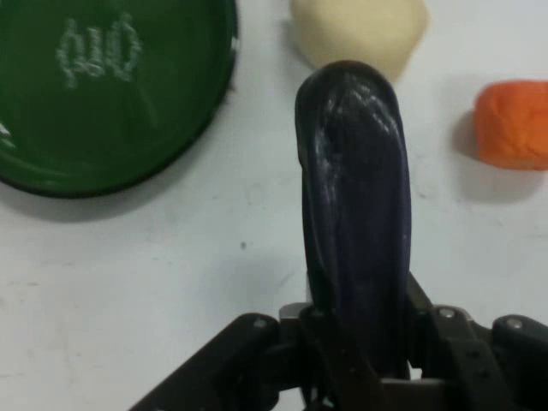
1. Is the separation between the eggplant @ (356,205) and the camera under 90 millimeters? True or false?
False
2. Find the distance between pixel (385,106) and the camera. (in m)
0.146 meters
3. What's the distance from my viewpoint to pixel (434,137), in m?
0.354 meters
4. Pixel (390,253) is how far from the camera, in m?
0.151 meters
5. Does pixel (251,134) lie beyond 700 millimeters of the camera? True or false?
False
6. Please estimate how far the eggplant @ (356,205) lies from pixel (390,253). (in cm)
1.8 centimeters
